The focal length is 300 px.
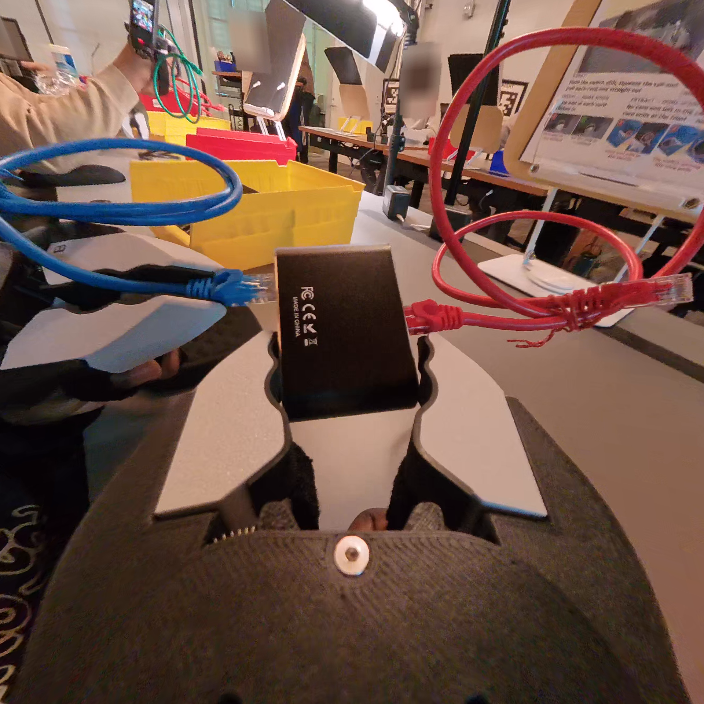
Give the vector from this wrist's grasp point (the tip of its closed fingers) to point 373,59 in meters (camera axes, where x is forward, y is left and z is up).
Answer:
(0.522, -0.048, 0.652)

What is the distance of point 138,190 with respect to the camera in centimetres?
44.0

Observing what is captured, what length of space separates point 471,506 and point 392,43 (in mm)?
969

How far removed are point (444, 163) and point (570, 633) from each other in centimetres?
217.5

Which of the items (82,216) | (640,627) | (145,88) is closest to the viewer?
(640,627)

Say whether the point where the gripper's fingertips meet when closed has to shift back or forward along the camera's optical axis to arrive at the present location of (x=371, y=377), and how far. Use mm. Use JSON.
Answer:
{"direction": "back", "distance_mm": 33}

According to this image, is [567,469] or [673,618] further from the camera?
[673,618]

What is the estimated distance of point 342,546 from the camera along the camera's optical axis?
5.2cm

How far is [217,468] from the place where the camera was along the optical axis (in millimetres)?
68

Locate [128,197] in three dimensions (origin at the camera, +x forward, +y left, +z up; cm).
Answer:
(62.6, 47.4, 32.8)

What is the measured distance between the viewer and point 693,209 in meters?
0.345

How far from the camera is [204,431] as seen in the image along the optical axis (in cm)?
7.7

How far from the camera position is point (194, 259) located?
132 mm

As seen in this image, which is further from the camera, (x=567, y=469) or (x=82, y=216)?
(x=82, y=216)

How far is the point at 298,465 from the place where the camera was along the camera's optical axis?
0.683 feet

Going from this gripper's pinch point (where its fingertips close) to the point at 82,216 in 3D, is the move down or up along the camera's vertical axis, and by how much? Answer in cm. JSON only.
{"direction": "up", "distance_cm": 5.8}

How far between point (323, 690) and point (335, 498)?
17.1 cm

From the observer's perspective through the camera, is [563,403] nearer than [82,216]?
No

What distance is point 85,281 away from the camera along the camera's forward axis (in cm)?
12.9

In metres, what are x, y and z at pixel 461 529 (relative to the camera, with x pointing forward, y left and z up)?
(0.067, -0.025, -0.040)

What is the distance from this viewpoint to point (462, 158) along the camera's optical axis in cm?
147.3

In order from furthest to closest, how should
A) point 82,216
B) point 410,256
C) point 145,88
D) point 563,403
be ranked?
point 145,88 > point 410,256 > point 563,403 > point 82,216

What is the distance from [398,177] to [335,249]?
9.026 feet

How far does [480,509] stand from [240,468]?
0.174 ft

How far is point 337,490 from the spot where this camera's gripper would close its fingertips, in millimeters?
119

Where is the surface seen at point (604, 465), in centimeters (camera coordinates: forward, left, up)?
(24.5, -20.9, -9.4)

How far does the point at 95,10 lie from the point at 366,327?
7.354 m
